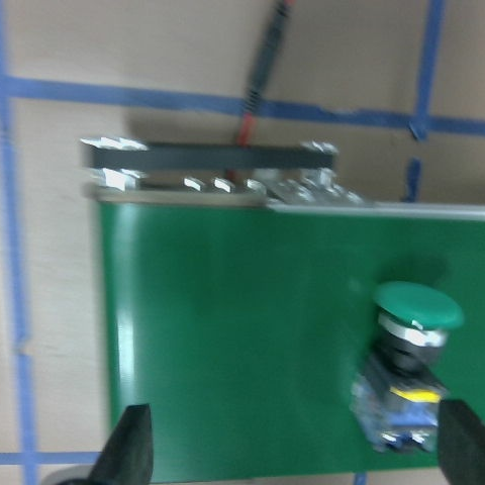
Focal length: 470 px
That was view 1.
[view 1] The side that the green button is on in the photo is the right.
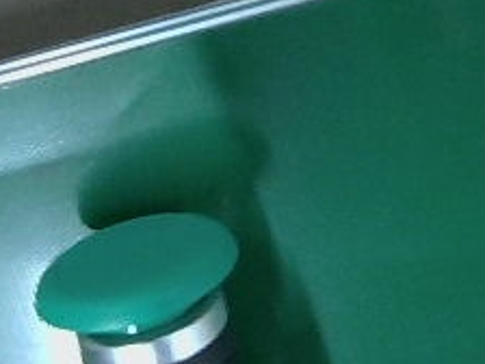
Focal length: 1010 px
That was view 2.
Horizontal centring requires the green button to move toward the right.
